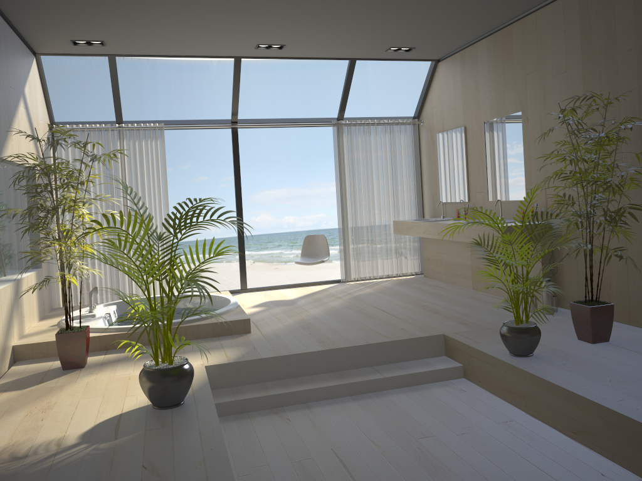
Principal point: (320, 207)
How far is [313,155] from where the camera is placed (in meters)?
17.4

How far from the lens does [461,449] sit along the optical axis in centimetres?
294

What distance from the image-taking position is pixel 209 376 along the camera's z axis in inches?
151

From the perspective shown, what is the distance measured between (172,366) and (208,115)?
1455 centimetres

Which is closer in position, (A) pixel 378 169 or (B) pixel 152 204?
(B) pixel 152 204

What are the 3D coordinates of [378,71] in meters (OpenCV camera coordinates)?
(1.80, -4.25, 17.38)

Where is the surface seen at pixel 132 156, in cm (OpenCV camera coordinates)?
(-219, -59, 646)

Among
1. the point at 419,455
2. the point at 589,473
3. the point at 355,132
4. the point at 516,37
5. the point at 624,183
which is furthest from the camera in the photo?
the point at 355,132

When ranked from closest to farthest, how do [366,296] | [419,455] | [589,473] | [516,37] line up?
[589,473], [419,455], [516,37], [366,296]

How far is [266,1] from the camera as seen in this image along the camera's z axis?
180 inches

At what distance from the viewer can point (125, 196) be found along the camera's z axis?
253 inches

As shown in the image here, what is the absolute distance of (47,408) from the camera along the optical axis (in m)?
3.16

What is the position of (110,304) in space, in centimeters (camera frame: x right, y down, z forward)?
(-218, 101, 573)

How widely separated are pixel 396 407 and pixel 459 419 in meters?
0.42

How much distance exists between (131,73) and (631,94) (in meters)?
14.6

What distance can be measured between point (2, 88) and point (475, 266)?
190 inches

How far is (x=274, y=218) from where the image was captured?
17.3 meters

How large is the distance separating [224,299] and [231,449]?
8.77ft

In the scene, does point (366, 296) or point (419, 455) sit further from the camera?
point (366, 296)

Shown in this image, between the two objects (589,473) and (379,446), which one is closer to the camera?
(589,473)

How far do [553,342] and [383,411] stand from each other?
1.35 metres

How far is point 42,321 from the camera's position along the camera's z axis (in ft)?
16.7

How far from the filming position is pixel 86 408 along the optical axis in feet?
10.3
